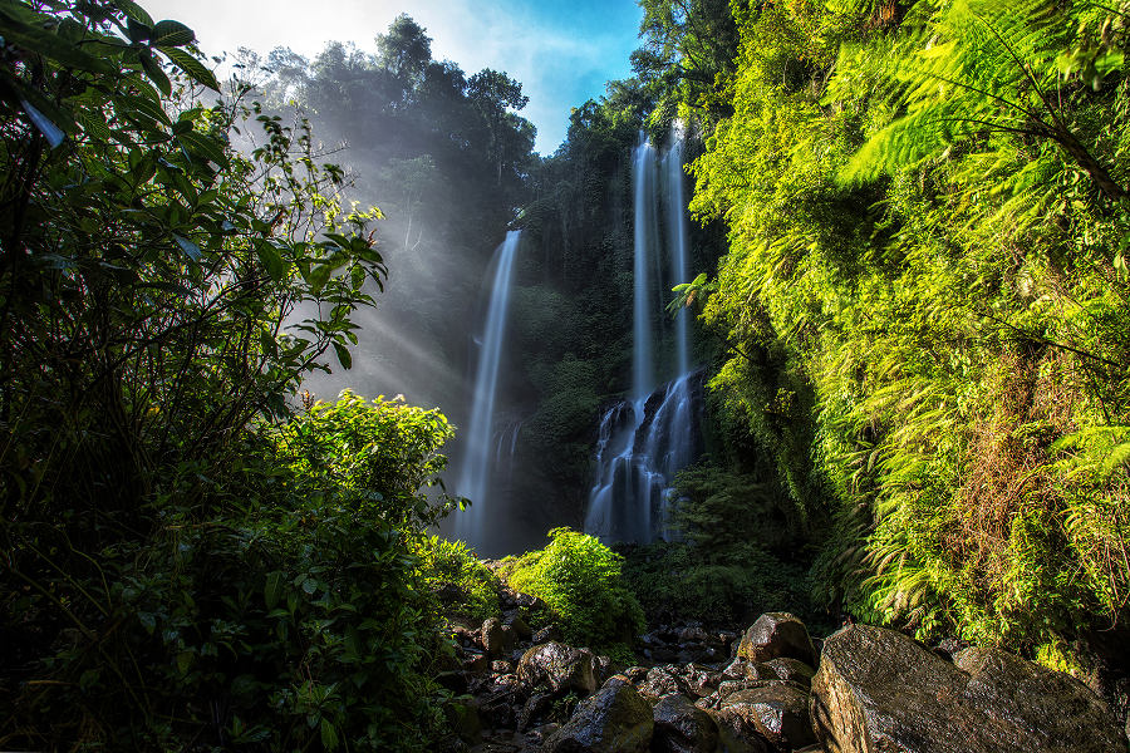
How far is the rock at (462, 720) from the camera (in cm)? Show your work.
Edges: (470, 696), (470, 744)
Actual size: about 35.0 cm
Size in the image = 744 - 696 = 48 px
Focal length: about 460 px
Depth = focal length * actual size / size in the image = 460 * 35.0 / 48 = 335.4 cm
